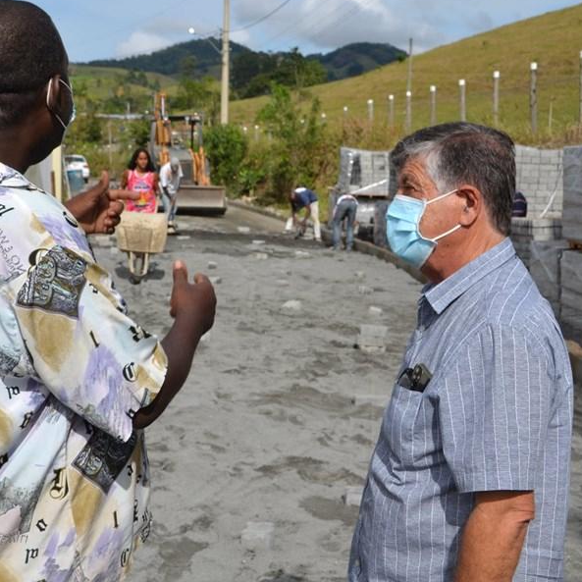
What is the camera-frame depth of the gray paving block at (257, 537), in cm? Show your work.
Opposite edges: (240, 535), (273, 535)
True size across the view ≈ 15.4 cm
Apparent size = 273 − 240 = 33 px
Focal length ≈ 1000 px
Depth = focal length × true size / apparent size = 1000 × 15.4 / 33 = 466.7 cm
